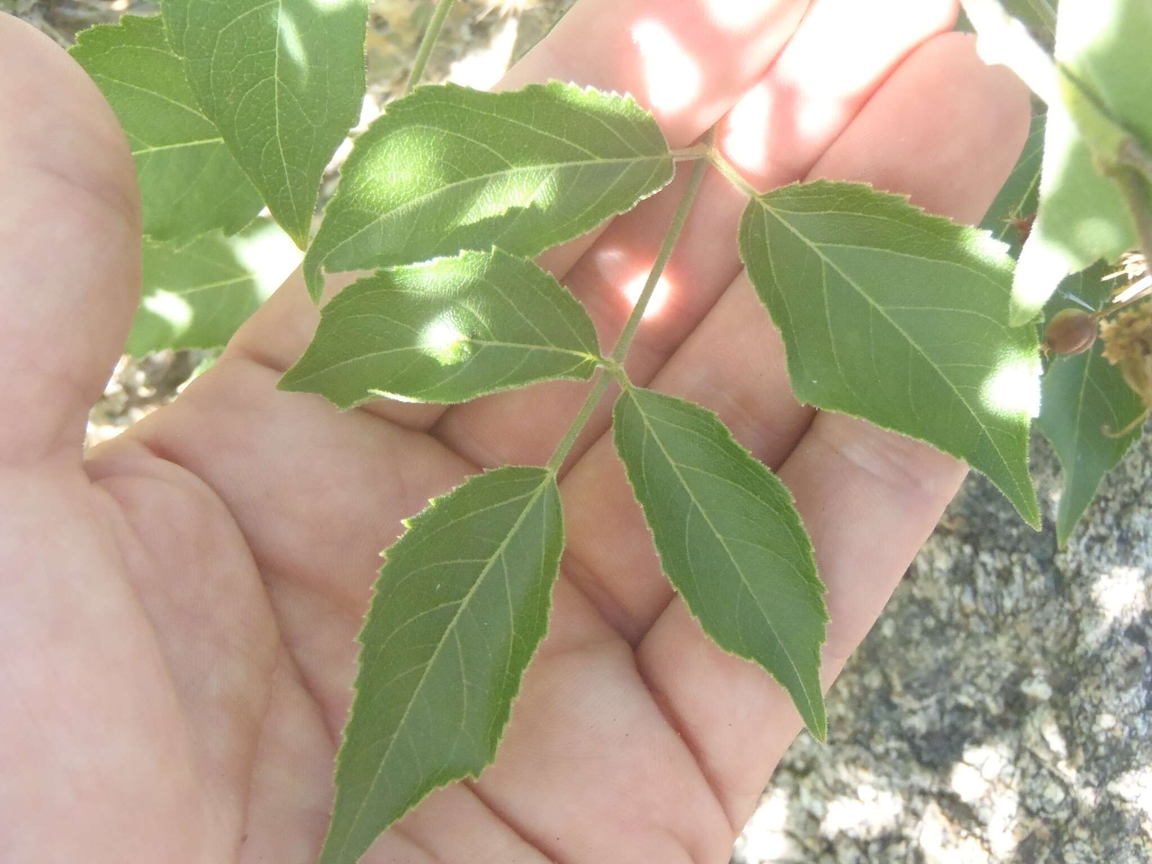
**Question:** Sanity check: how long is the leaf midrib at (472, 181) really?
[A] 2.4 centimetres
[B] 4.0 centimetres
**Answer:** B

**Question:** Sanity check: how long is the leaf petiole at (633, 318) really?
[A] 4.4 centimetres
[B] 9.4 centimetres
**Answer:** A

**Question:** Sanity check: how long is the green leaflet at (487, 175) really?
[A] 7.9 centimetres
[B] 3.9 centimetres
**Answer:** B

